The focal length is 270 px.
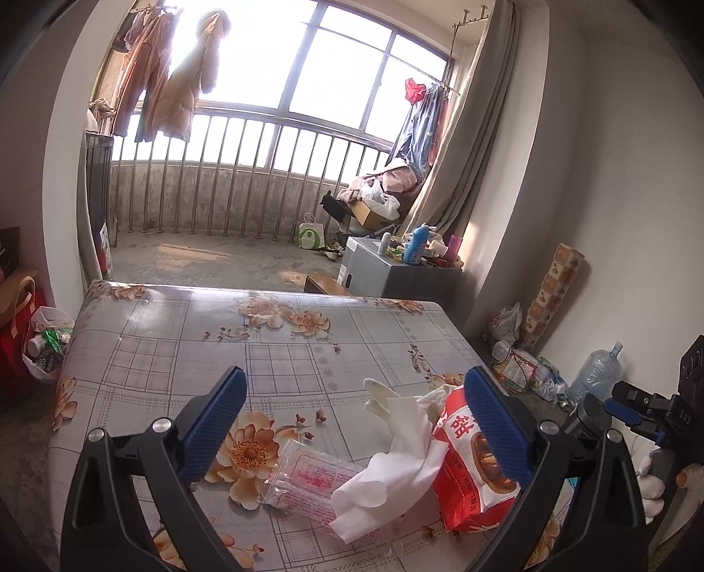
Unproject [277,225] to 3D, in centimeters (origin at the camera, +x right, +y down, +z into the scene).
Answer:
(-63.8, -60.8, 220.6)

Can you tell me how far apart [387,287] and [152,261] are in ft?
4.816

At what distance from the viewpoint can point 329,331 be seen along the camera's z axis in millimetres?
447

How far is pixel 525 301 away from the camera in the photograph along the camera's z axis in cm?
153.9

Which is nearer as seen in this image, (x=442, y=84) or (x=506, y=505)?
(x=506, y=505)

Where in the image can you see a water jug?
[594,374]

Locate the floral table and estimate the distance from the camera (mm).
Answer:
(185, 352), 307 mm

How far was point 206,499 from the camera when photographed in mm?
162

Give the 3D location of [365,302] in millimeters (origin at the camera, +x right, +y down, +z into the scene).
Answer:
(28, 12, 554)

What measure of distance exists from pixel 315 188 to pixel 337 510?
7.485ft

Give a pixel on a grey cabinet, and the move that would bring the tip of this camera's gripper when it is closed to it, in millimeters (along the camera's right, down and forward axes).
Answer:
(383, 273), offset (133, -132, 1004)

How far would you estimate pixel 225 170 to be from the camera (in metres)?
1.789

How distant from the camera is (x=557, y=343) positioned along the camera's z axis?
1.415m

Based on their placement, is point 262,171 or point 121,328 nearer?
point 121,328

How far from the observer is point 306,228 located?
221.9 centimetres

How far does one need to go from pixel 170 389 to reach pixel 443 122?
222.1 centimetres

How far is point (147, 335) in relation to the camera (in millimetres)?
304

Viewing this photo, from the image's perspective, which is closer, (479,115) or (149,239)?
(479,115)

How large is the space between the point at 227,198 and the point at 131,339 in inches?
77.39

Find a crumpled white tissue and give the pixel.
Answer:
[396,471]

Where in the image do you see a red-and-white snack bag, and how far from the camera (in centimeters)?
[471,467], 19.2 centimeters

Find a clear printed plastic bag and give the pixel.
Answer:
(308, 480)

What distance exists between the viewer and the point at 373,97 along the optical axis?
2.024 meters
